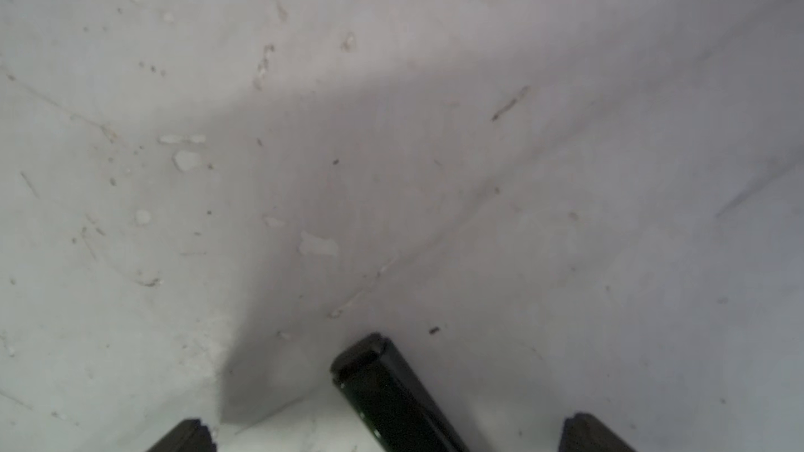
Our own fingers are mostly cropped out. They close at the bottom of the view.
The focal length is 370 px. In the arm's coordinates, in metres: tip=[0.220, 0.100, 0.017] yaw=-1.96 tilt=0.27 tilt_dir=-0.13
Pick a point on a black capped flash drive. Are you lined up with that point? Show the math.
Black capped flash drive: pixel (416, 435)
Spot straight below the gripper: (385, 438)
Gap right in the picture ≈ 0.008 m
Gap up in the picture ≈ 0.003 m
Picture right, in the arm's axes = (cos(yaw), sin(yaw)) = (cos(-1.96), sin(-1.96)) = (-0.379, -0.925)
Picture up, in the arm's axes = (-sin(yaw), cos(yaw)) = (0.925, -0.379)
Move = gap right × picture right + gap up × picture up = 0.008 × (-0.379, -0.925) + 0.003 × (0.925, -0.379) = (0.000, -0.009) m
Goal = tip + move = (0.220, 0.100) + (0.000, -0.009) = (0.220, 0.091) m
Length of the move = √(0.000² + (-0.009)²) = 0.009 m
Lined up (within 0.02 m)? 0.009 < 0.02, so yes
